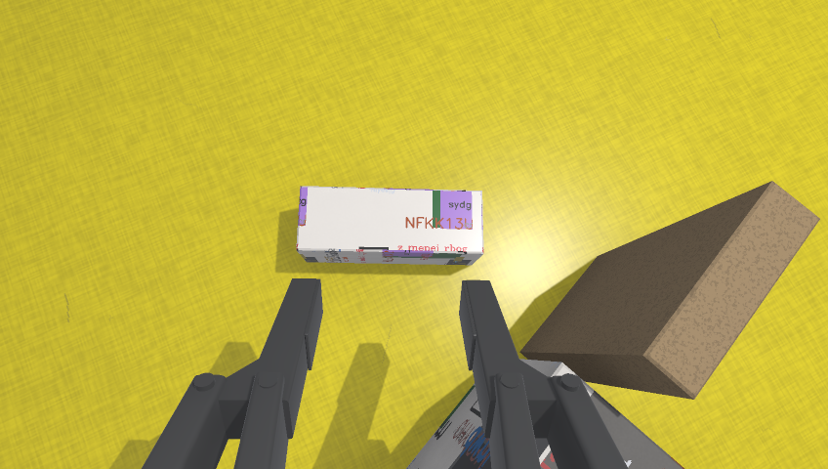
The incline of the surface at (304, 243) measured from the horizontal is 3 degrees.
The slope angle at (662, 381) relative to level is 90 degrees.
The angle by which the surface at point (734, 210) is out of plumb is 0 degrees.
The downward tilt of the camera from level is 77 degrees.
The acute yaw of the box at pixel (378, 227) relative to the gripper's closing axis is 0 degrees.
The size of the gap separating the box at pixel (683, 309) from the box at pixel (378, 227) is 4.6 centimeters.
